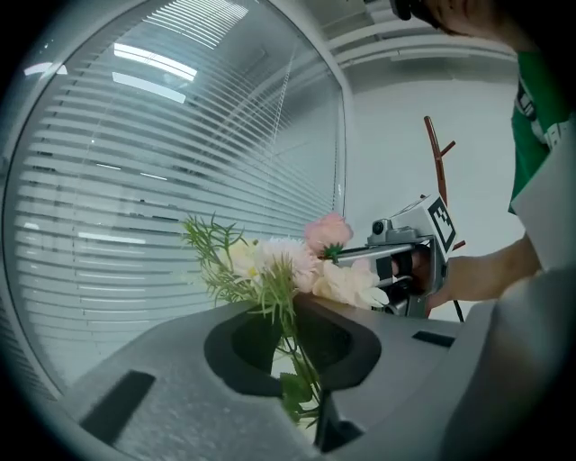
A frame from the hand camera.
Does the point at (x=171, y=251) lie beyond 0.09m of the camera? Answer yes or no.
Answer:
yes
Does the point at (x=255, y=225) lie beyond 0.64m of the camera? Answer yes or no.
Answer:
no
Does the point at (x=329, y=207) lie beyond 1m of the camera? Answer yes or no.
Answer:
no
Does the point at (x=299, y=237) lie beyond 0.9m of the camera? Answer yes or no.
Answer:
no
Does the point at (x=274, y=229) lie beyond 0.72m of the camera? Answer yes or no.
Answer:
no
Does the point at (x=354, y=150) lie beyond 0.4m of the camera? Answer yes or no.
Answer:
yes
